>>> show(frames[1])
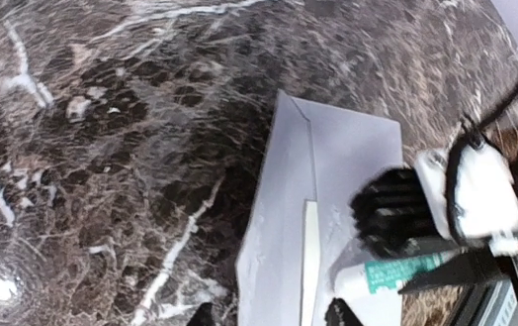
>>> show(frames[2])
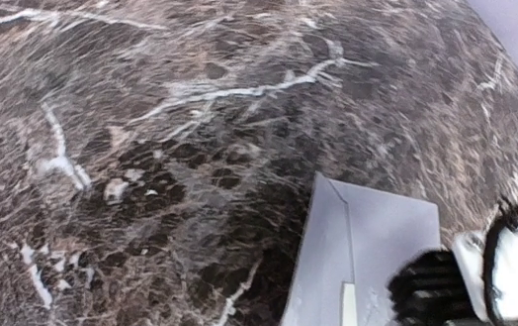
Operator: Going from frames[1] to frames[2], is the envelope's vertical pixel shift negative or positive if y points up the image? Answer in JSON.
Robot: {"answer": "negative"}
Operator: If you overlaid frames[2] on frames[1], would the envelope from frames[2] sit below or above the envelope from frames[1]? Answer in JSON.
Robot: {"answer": "below"}
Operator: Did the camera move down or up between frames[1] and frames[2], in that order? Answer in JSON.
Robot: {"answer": "up"}
